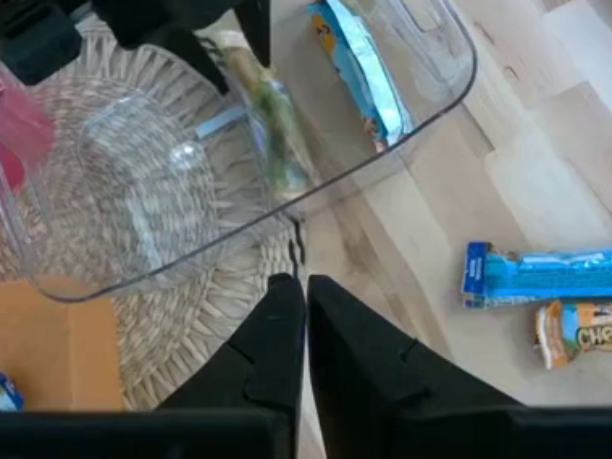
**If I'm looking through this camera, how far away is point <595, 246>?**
Close to 33.8 cm.

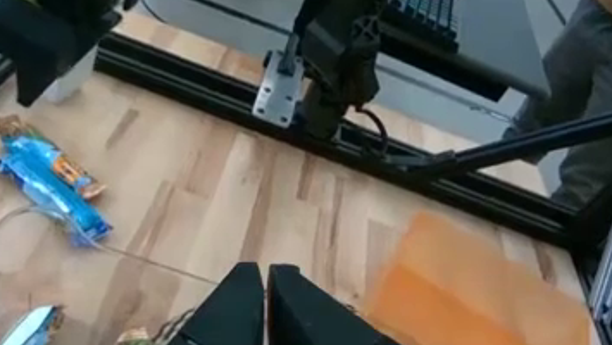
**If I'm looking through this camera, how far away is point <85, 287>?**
Close to 44.4 cm.

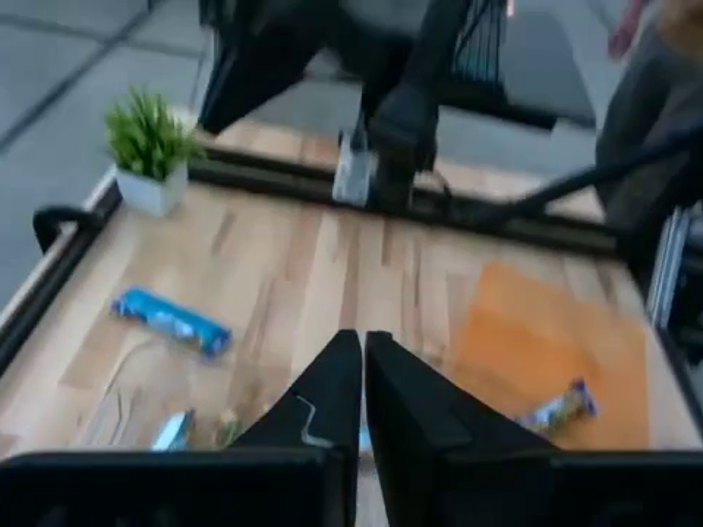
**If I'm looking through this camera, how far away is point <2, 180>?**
Close to 173.8 cm.

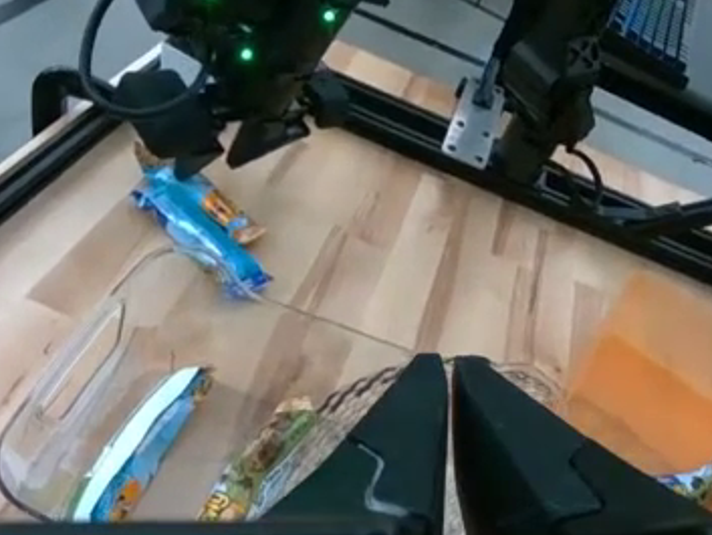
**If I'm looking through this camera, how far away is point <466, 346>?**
Close to 52.7 cm.

